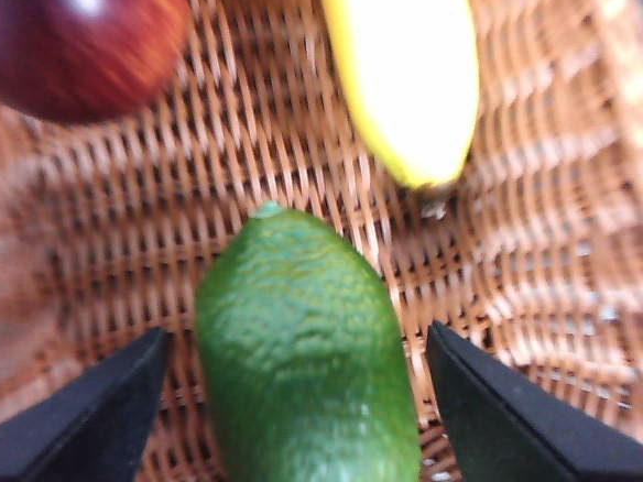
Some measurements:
If the picture were mirrored top-to-bottom, would the avocado then sit nearer the top edge than the banana? Format: JSON
Answer:
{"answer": "yes"}
Is it untrue that the dark red round fruit seen at x=61, y=31 is not left of the banana? Format: JSON
Answer:
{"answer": "yes"}
Packing a shelf left to right in the order shown in the photo, does the avocado go in before or after the dark red round fruit seen at x=61, y=31? Format: JSON
Answer:
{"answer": "after"}
With x increasing toward the image's left edge, which of the avocado or the banana has the smaller x? Format: JSON
Answer:
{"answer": "the banana"}
